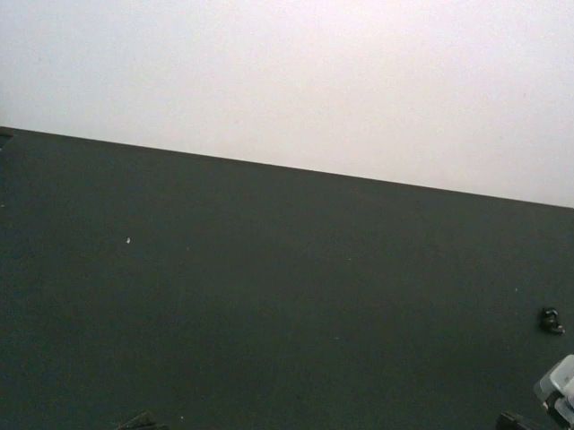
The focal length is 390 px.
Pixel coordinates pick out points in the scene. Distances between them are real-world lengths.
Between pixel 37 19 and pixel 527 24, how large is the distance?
0.65 m

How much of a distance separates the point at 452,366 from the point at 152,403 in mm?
303

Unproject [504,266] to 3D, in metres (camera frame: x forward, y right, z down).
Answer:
(0.553, 0.326, 0.077)

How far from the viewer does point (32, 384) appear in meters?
0.34

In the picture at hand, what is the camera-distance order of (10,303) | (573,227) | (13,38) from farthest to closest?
(573,227), (13,38), (10,303)

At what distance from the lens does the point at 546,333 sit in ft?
1.54

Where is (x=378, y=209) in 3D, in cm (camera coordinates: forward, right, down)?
(60.1, 14.3, -0.9)

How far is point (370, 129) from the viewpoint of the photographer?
0.62 meters

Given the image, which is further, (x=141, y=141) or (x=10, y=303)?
(x=141, y=141)

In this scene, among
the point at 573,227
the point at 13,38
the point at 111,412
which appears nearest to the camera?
the point at 111,412

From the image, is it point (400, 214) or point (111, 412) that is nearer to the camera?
point (111, 412)

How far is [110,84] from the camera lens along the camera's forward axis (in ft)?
1.85

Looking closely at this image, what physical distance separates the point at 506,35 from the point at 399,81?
16.1cm

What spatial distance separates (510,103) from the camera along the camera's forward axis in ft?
1.96

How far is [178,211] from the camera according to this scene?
1.694 feet

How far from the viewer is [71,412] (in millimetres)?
324

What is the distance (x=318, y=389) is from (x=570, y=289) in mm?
434

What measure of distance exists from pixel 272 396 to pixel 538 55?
23.29 inches

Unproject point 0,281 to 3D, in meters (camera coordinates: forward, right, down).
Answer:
(0.401, -0.275, 0.065)

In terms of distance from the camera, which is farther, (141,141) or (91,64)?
(141,141)

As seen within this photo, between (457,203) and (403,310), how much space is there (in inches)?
11.32

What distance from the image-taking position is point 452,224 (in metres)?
0.61

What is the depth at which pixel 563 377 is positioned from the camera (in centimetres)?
25.8
